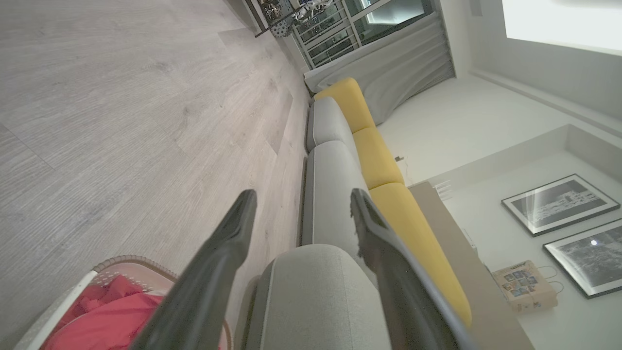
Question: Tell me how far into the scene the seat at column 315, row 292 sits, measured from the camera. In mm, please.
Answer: Somewhere near 612 mm.

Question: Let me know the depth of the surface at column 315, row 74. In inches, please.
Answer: About 138.2 in from the camera.

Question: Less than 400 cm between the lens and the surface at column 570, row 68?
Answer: yes

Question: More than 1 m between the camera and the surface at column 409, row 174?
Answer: yes

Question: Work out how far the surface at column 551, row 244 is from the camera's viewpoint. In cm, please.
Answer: Looks like 167.3 cm.

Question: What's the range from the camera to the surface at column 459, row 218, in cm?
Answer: The depth is 217.8 cm.

